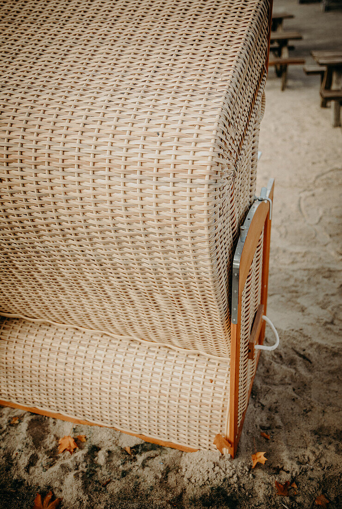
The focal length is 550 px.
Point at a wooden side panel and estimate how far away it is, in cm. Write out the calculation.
Pixel: (235, 329)
Endpoints: (231, 456), (272, 184)
Span in the image = √((272 − 231)² + (456 − 184)²) = 275 px
Physical span ≈ 91.8 cm
Depth = focal length × physical span ÷ span in the image = 550 × 91.8 ÷ 275 = 183.6 cm
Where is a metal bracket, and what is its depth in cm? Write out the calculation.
Pixel: (241, 247)
Endpoints: (231, 322), (270, 178)
Span in the image = √((270 − 231)² + (322 − 178)²) = 149 px
Physical span ≈ 44.8 cm
Depth = focal length × physical span ÷ span in the image = 550 × 44.8 ÷ 149 = 165.4 cm
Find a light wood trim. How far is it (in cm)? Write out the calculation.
Pixel: (234, 384)
Endpoints: (231, 456), (239, 306)
Span in the image = √((239 − 231)² + (456 − 306)²) = 150 px
Physical span ≈ 50.0 cm
Depth = focal length × physical span ÷ span in the image = 550 × 50.0 ÷ 150 = 183.3 cm
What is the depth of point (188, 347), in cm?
192.6
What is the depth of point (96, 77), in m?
1.538
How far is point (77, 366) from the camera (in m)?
2.019
